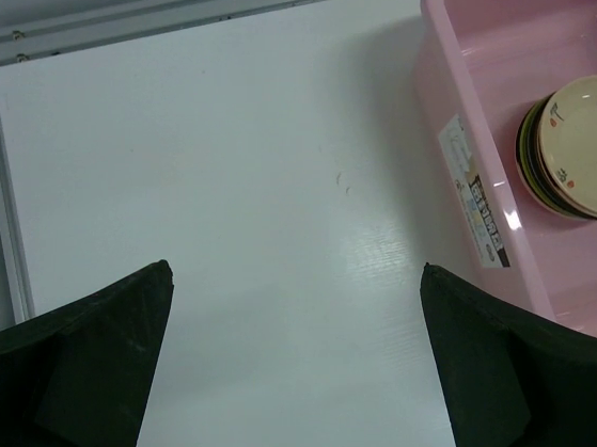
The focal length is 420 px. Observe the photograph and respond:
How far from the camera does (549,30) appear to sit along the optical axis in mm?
495

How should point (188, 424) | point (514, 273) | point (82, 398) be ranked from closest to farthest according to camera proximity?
point (82, 398)
point (514, 273)
point (188, 424)

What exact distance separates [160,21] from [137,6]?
0.039 m

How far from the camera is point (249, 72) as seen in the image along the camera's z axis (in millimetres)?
489

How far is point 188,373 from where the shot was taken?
44.3 cm

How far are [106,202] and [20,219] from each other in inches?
3.62

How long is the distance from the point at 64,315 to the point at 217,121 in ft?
1.340

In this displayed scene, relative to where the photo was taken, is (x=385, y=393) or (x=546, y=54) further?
(x=546, y=54)

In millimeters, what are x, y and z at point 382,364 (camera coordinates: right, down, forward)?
(91, 152, 446)

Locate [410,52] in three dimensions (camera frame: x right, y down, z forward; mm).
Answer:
(134, -205, 493)

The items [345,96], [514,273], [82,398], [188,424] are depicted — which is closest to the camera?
[82,398]

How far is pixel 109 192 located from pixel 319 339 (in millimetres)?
281

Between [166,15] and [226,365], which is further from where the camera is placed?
[166,15]

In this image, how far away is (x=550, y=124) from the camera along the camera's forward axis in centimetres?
42.0

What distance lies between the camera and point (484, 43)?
49.0cm

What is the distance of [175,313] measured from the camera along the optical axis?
0.451 metres

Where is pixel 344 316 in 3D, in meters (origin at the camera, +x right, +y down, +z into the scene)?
(0.050, 0.101, 0.452)

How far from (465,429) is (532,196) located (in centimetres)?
43.6

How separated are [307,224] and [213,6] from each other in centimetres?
29.3

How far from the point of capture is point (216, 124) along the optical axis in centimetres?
48.0

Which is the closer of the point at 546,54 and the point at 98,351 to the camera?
the point at 98,351

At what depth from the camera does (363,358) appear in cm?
44.7

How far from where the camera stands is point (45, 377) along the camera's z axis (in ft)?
0.264
